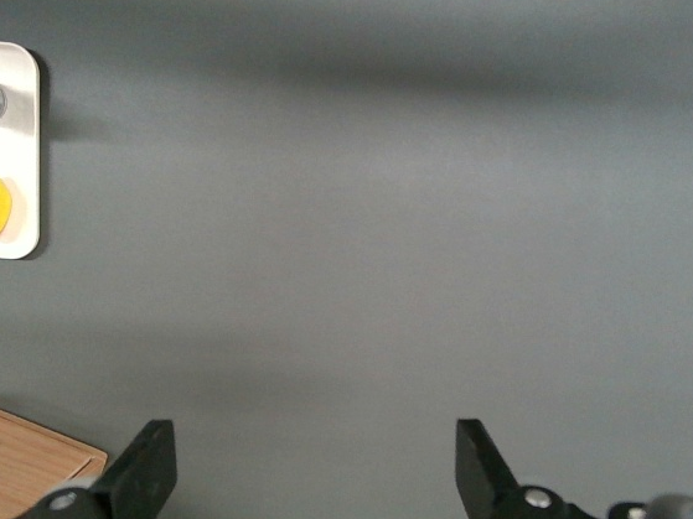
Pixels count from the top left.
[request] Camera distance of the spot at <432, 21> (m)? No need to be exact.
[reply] Maybe 0.57 m.
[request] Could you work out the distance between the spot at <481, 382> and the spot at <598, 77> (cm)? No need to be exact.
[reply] My estimate is 40 cm.
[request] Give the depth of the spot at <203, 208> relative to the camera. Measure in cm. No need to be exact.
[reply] Roughly 59 cm.
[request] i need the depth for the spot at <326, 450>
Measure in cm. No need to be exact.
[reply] It's 64 cm away.
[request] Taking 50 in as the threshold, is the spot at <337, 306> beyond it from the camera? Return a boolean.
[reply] False
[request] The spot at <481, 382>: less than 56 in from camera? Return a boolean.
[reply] True
